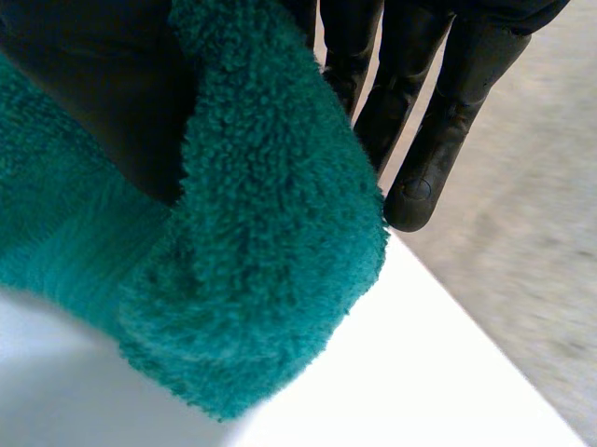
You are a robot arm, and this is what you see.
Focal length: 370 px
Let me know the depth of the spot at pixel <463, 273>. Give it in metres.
0.561m
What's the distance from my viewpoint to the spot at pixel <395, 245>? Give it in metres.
0.510m
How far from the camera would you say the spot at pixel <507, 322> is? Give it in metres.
0.518m
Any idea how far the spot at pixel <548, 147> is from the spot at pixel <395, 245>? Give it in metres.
0.257m
